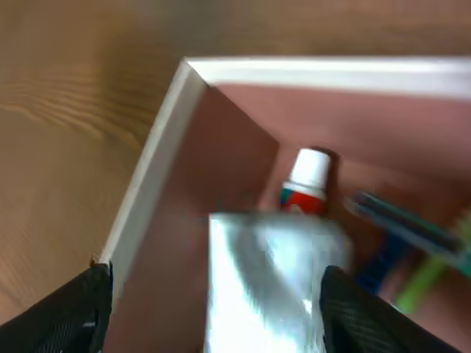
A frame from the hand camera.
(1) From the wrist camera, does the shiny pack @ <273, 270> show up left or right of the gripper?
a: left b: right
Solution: b
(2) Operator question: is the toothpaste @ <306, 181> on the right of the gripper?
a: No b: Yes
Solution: b
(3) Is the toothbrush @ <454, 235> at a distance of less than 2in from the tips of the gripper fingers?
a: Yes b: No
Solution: b
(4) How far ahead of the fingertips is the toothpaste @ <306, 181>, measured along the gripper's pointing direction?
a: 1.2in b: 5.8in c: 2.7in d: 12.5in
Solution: c
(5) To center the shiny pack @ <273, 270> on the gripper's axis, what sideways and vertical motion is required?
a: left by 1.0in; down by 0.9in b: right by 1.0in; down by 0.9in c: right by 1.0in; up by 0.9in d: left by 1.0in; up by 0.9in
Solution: b
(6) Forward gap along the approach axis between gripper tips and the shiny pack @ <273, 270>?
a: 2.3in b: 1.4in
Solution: b
